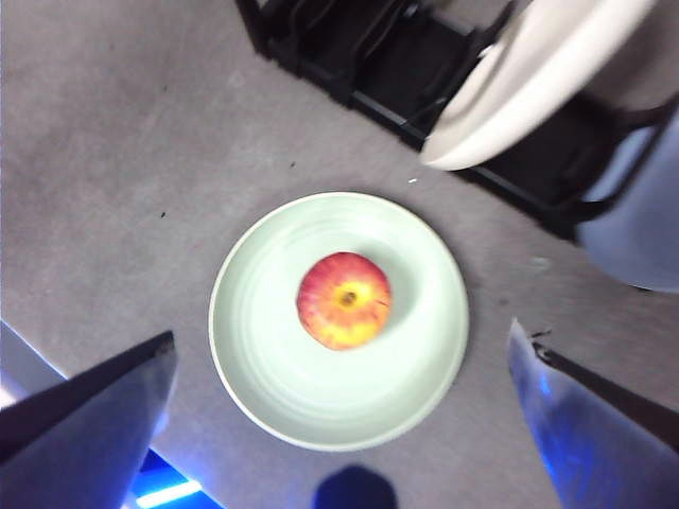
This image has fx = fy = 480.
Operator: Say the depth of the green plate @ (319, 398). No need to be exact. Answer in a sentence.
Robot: The distance from the camera to the green plate @ (319, 398) is 38 centimetres.
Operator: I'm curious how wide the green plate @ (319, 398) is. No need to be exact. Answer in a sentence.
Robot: Width-wise, the green plate @ (319, 398) comes in at 20 centimetres.
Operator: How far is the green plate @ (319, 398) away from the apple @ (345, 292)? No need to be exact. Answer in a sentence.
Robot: The segment joining the green plate @ (319, 398) and the apple @ (345, 292) has a length of 10 centimetres.
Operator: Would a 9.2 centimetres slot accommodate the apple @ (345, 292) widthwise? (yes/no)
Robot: Yes.
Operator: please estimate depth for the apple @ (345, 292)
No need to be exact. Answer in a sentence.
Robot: Along the camera's viewing axis, the apple @ (345, 292) is 33 centimetres out.
